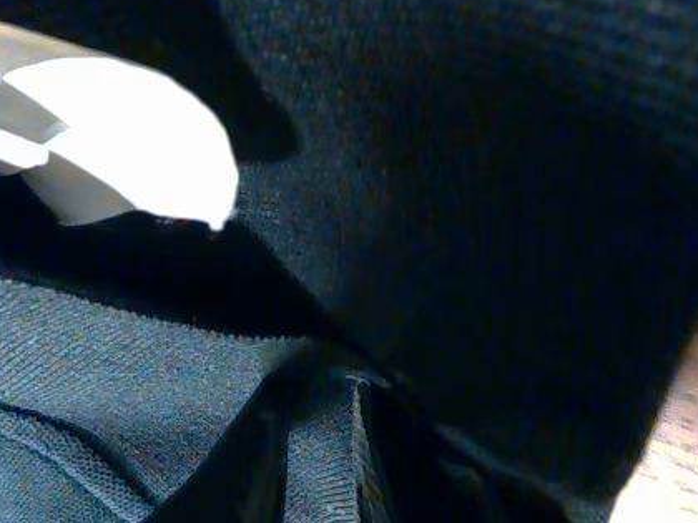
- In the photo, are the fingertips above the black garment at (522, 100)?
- no
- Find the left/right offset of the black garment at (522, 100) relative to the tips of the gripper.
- right by 24 millimeters
